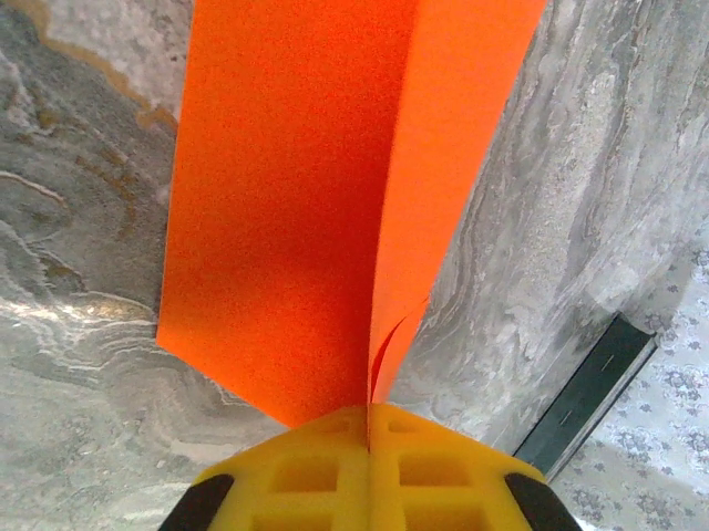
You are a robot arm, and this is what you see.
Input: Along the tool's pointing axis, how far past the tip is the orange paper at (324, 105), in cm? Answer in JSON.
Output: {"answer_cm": 1.8}
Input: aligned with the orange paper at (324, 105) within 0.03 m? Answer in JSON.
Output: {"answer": false}
